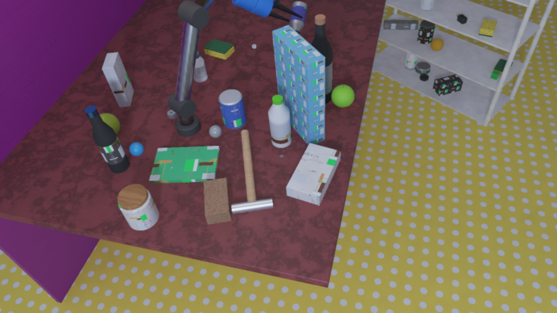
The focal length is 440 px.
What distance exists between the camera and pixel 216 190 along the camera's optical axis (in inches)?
46.72

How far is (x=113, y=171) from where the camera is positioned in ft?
4.303

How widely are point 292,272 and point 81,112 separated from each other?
96.2 cm

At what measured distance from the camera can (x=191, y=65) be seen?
4.142ft

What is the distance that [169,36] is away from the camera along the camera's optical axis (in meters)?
1.802

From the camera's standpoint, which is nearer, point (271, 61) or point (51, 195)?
point (51, 195)

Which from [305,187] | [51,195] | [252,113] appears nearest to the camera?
[305,187]

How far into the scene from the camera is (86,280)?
1817 mm

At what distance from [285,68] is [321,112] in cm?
16.4

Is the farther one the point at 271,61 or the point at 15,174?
the point at 271,61

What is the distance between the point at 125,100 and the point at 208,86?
288mm

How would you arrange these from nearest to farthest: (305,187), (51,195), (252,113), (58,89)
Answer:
(305,187) < (51,195) < (252,113) < (58,89)

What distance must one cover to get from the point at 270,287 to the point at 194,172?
0.692 meters

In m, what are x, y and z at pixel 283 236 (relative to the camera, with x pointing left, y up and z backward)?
(-0.014, -0.207, -1.123)

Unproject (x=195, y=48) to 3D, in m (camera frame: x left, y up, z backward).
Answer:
(0.236, 0.309, -1.242)

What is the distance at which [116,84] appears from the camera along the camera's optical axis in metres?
1.446

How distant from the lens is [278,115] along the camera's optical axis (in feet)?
4.075

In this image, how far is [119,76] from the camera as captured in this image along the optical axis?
1446mm

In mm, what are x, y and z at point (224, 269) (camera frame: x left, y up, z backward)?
(225, -469, -1803)

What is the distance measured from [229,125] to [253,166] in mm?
184

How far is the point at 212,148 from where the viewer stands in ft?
4.392

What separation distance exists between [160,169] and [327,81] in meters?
0.586
